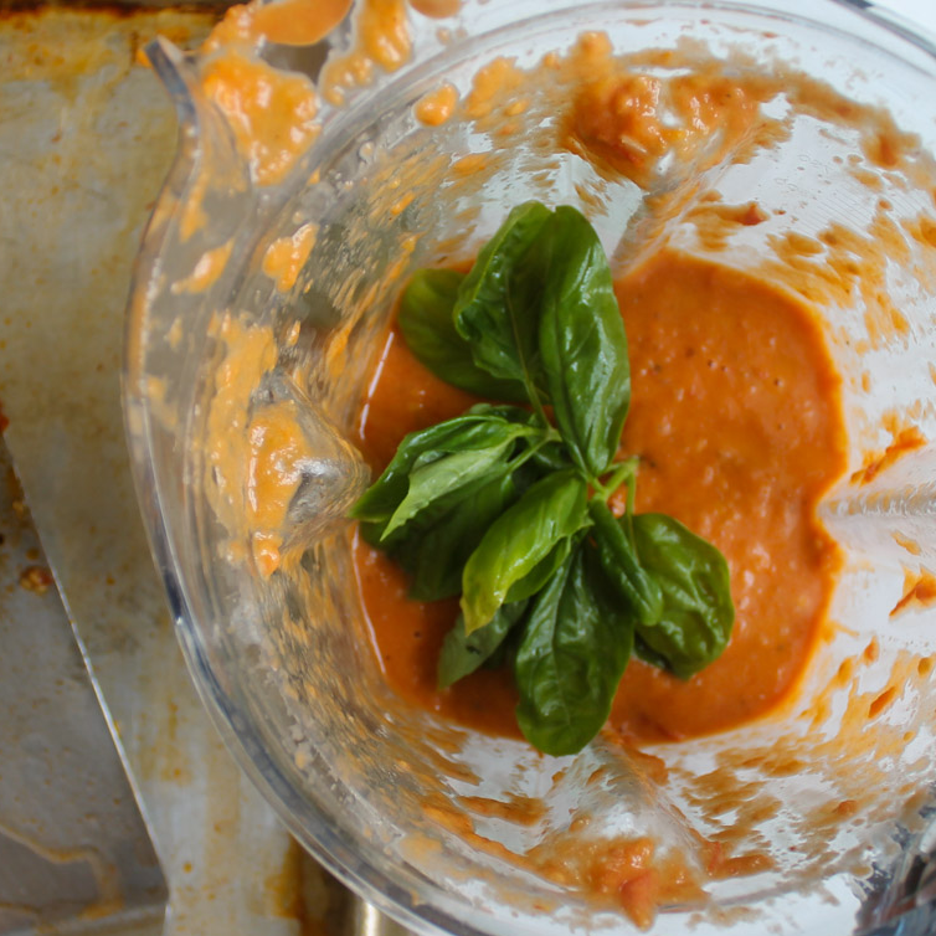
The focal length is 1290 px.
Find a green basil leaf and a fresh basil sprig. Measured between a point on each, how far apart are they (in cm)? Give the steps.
Green basil leaf: pixel (581, 338), depth ≈ 28.3 cm
Fresh basil sprig: pixel (539, 489), depth ≈ 29.2 cm
Offset in the image plane ≈ 3.4 cm
Depth offset = 29.2 − 28.3 = 0.9 cm
Distance = √(offset in the image plane² + depth offset²) = √(3.4² + 0.9²) = 3.5 cm
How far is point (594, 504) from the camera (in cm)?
30.0
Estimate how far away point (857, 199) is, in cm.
29.7
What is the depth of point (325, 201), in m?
0.269
